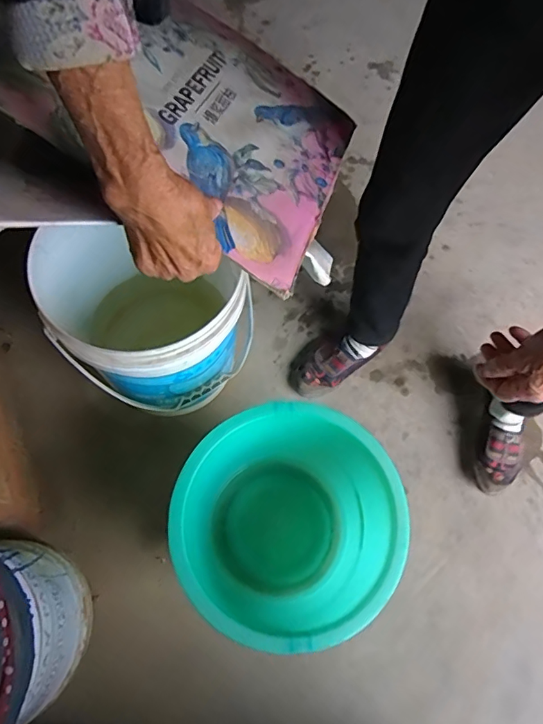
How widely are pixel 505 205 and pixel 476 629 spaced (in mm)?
930

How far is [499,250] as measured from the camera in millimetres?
1132

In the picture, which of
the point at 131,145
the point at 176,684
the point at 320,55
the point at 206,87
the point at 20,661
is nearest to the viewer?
the point at 131,145

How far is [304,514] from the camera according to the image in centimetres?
86.1

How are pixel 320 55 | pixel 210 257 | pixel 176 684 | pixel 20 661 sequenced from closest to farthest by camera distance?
pixel 210 257 < pixel 20 661 < pixel 176 684 < pixel 320 55

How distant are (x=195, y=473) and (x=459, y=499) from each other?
0.532 metres

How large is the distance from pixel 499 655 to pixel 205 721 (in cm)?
48.4

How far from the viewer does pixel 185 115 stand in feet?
1.678

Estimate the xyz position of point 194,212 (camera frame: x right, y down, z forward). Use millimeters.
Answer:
(-61, -117, 376)

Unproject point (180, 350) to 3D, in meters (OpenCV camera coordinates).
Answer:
(-0.120, -0.015, 0.629)

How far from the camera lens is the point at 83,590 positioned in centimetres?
75.5

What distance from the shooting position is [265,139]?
557mm

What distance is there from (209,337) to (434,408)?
527 mm

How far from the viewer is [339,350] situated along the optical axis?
93.6 centimetres

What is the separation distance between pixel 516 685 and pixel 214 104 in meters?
0.975

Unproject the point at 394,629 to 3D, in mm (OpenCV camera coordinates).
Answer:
(208, 453, 809)

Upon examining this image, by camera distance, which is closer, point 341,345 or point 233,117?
point 233,117

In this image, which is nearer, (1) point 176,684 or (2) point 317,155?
(2) point 317,155

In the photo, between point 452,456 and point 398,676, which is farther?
point 452,456

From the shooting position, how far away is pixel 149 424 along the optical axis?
3.078 ft

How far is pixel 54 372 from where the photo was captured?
3.066ft

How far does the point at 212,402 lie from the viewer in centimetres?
95.0

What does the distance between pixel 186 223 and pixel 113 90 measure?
10.1 centimetres
